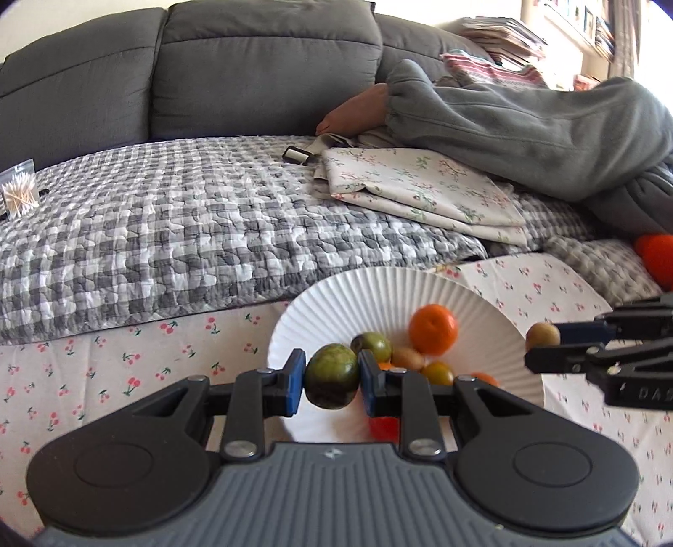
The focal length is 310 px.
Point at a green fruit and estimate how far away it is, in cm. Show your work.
Location: (330, 373)
Edge pixels: (331, 343), (331, 409)
Size in the image = 409 − 343 = 66 px
True size ≈ 2.9 cm
Distance from the camera = focal length × true size / size in the image = 310 × 2.9 / 66 = 13.6 cm
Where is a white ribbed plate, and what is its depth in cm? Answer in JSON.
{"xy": [351, 302], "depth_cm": 27.2}
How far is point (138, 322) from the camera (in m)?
0.255
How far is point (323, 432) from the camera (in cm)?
17.6
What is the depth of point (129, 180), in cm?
38.8
